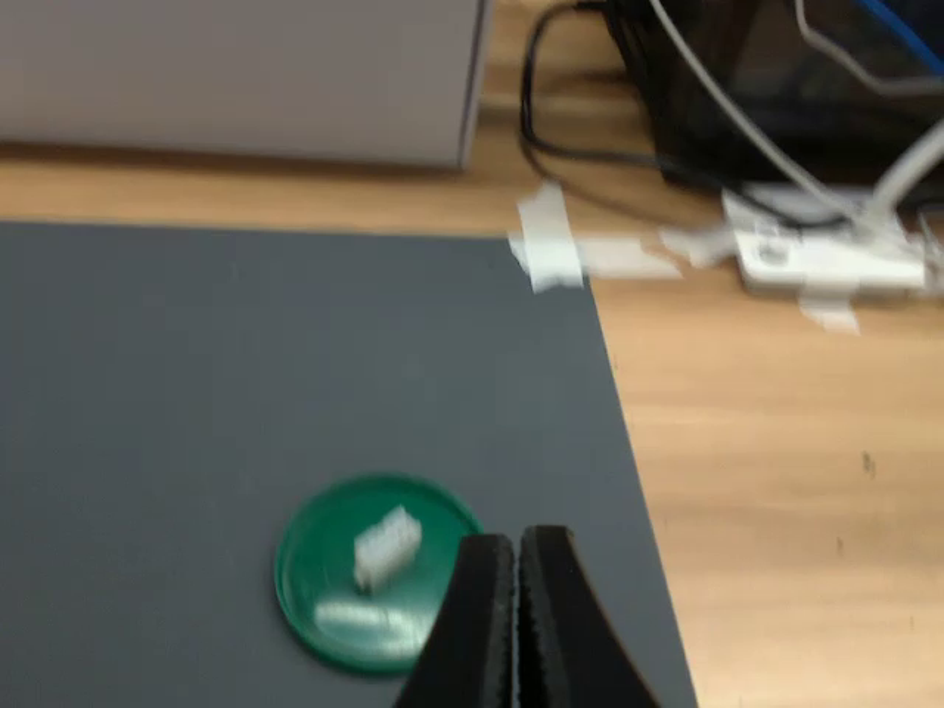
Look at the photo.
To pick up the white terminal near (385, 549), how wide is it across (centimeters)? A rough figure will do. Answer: 3 centimeters
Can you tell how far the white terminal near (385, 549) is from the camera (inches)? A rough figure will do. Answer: 14 inches
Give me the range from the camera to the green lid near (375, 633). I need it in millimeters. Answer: 340 millimeters
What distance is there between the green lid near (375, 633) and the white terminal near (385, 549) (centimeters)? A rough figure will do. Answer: 3 centimeters
